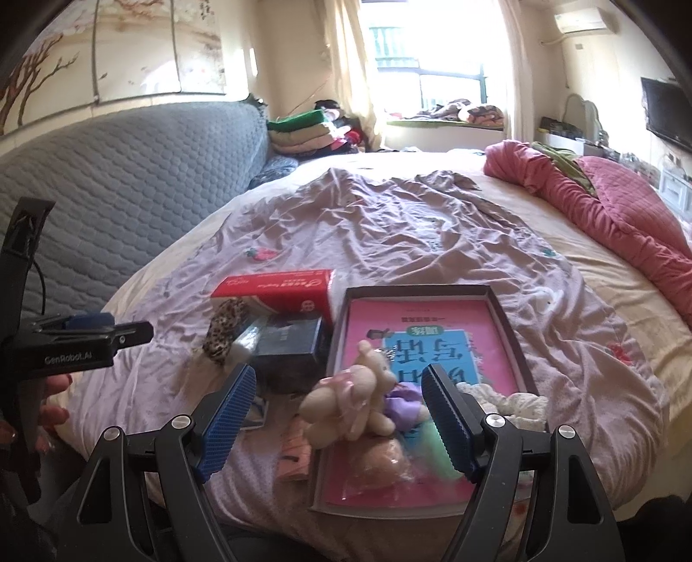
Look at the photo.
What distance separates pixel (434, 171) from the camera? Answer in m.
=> Close to 0.838 m.
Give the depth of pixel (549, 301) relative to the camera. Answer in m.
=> Approximately 0.338 m.
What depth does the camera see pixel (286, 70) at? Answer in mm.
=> 2055 mm.
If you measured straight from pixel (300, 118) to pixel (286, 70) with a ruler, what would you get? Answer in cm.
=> Around 122.4 cm.
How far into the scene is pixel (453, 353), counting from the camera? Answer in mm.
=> 309 mm or so.
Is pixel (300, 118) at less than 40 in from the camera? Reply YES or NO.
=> NO
